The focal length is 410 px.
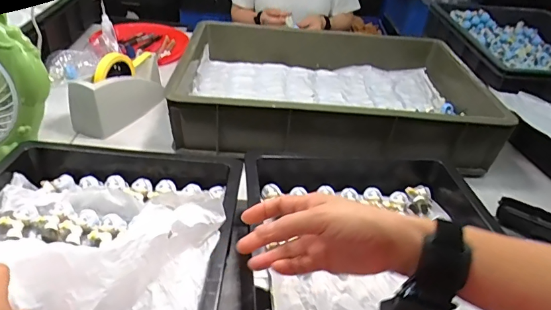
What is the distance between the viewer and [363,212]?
0.327m

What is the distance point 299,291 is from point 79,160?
364 mm

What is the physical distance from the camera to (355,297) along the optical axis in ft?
1.552

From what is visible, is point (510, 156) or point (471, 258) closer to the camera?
point (471, 258)

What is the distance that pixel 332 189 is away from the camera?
57.7cm

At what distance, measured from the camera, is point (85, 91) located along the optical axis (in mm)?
693

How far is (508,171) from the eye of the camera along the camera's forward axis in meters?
0.661

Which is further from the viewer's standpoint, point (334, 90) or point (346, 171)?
point (334, 90)

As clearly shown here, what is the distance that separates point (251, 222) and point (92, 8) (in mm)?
978

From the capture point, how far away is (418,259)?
0.322 meters

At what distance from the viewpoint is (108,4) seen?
81.15 inches

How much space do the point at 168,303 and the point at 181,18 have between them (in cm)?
188.1

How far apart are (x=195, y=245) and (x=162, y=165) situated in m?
0.191

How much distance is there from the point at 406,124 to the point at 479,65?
30.6 centimetres

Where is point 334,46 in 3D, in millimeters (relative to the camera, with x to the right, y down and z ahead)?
(130, -238, 905)

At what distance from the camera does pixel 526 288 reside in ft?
0.963

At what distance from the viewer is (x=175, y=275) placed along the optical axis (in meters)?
0.416

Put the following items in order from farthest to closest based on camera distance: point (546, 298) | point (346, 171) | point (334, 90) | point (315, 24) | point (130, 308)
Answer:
point (315, 24), point (334, 90), point (346, 171), point (130, 308), point (546, 298)

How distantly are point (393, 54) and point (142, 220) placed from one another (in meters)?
0.634

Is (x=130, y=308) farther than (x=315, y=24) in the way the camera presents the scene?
No

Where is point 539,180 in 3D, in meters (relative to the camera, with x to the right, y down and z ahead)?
(0.404, 0.039, 0.630)

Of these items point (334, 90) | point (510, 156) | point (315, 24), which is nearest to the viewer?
point (510, 156)

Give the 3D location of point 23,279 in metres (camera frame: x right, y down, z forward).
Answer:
(-0.257, 0.128, 0.421)
